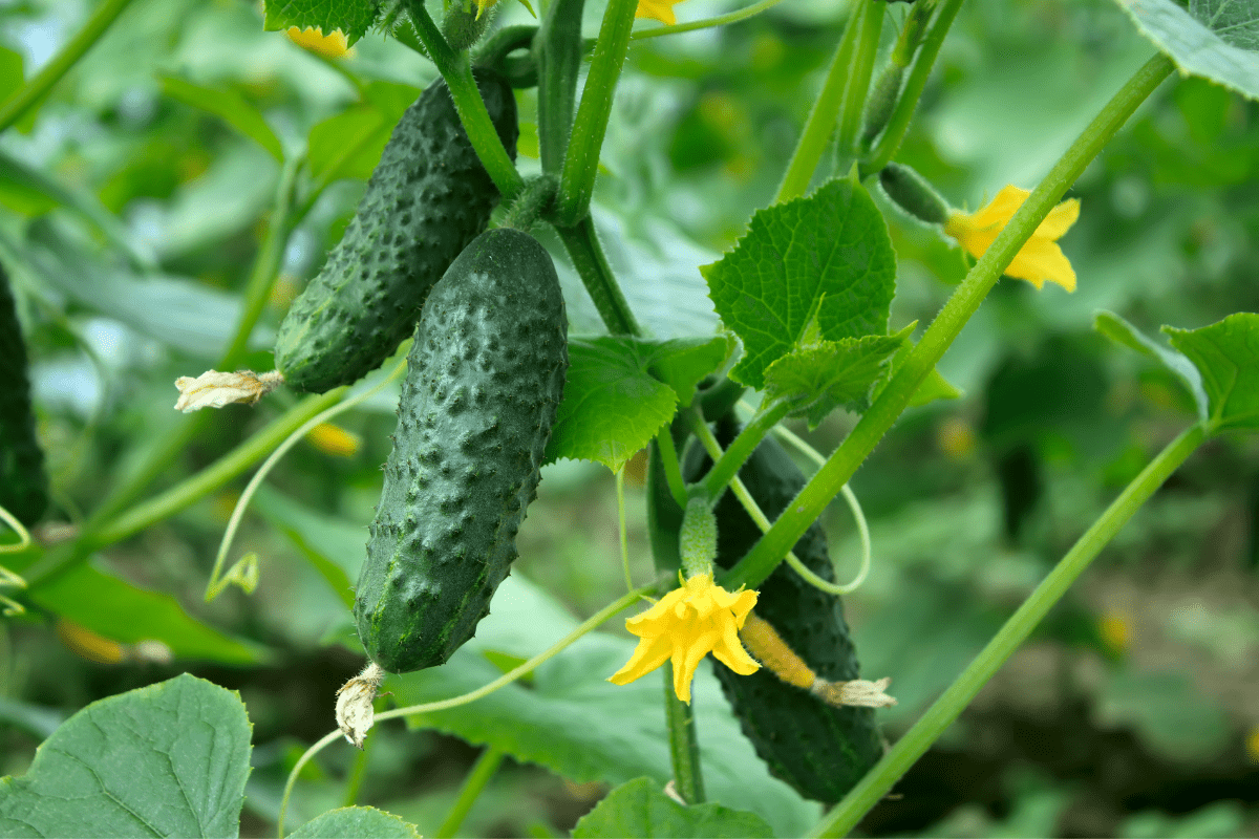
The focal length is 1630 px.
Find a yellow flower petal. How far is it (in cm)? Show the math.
Position in the image: (690, 632)
Opposite edges: (609, 680), (755, 600)
Span in pixels = √((755 − 609)² + (680 − 600)²) = 166 px
True span ≈ 3.7 cm
Depth = focal length × true span ÷ span in pixels = 1630 × 3.7 ÷ 166 = 36.3 cm
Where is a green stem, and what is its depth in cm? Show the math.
Position in the image: (944, 328)
Opposite edges: (732, 588), (1159, 52)
Span in pixels = √((1159 − 732)² + (588 − 52)²) = 685 px
True span ≈ 16.1 cm
Depth = focal length × true span ÷ span in pixels = 1630 × 16.1 ÷ 685 = 38.3 cm
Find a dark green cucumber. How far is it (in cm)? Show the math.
Position in the image: (464, 450)
Opposite edges: (403, 669), (524, 235)
Span in pixels = √((524 − 403)² + (669 − 235)²) = 451 px
True span ≈ 9.9 cm
Depth = focal length × true span ÷ span in pixels = 1630 × 9.9 ÷ 451 = 35.8 cm
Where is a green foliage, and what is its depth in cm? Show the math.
Position in the image: (805, 276)
Opposite edges: (734, 331), (880, 215)
Span in pixels = √((880 − 734)² + (331 − 215)²) = 186 px
True span ≈ 4.2 cm
Depth = focal length × true span ÷ span in pixels = 1630 × 4.2 ÷ 186 = 36.8 cm
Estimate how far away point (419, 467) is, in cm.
36.0
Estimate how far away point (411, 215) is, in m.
0.39
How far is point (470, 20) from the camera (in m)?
0.36
